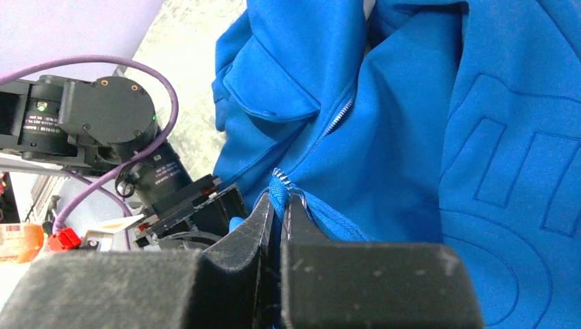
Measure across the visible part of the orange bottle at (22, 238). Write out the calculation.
Actual size ≈ 9.5 cm
Edges: (22, 223), (22, 262)
Size in pixels = 262 − 223 = 39 px
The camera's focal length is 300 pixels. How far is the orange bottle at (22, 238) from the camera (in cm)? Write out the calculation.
Depth = focal length × actual size ÷ size in pixels = 300 × 9.5 ÷ 39 = 73.1 cm
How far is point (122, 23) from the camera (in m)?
0.632
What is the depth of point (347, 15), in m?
0.270
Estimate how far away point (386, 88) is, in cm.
26.3
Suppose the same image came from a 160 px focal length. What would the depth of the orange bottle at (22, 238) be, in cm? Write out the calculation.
Depth = focal length × actual size ÷ size in pixels = 160 × 9.5 ÷ 39 = 39.0 cm
